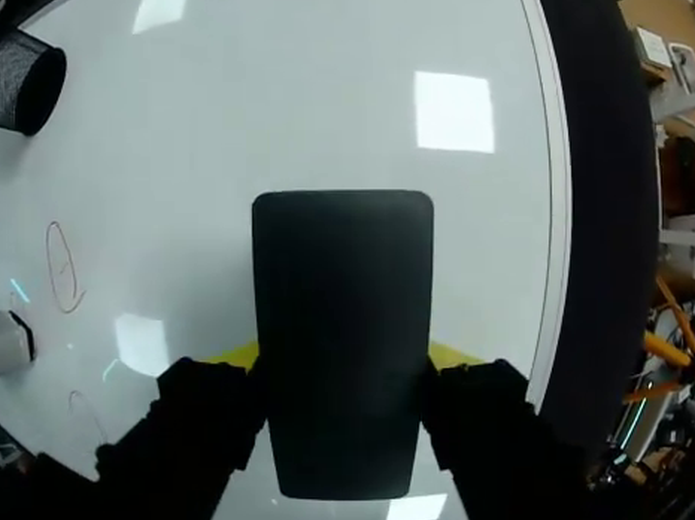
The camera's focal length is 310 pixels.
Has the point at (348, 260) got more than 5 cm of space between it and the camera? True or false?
true
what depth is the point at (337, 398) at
The estimated depth of the point at (337, 398) from the camera is 9.4 cm.
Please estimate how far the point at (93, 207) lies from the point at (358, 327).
Between the point at (93, 207) and the point at (358, 327), the distance is 19.2 cm.
